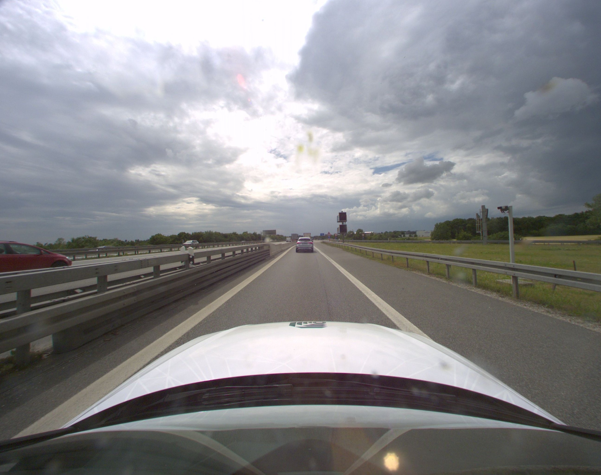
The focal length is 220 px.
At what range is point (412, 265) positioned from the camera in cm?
1230

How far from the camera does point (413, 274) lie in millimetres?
8678

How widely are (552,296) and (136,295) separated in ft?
30.0

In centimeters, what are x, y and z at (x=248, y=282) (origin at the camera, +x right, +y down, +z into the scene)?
(-196, 160, 780)

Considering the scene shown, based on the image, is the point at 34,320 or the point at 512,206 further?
the point at 512,206

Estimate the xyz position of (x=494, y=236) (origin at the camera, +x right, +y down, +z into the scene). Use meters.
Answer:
(43.69, 0.15, 51.86)

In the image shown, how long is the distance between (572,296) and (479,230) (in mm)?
46300

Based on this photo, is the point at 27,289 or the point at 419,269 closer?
the point at 27,289

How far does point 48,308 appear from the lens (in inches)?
105

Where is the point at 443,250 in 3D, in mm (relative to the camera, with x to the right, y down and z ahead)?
(15680, 1562, 25318)

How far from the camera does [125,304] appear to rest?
12.1ft

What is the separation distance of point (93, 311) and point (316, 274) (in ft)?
23.5

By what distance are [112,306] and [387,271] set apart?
9.09 meters

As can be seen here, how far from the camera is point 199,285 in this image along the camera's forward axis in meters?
6.56

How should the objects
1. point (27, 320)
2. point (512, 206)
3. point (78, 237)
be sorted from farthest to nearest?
point (78, 237) > point (512, 206) > point (27, 320)

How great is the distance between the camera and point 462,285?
6.95 meters

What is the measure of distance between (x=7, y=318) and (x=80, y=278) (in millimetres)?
781

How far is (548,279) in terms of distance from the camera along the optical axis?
183 inches

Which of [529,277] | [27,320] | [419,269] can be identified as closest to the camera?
[27,320]

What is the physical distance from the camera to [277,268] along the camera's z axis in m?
11.2

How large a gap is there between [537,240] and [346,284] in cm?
5199

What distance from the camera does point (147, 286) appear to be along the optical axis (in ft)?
13.8
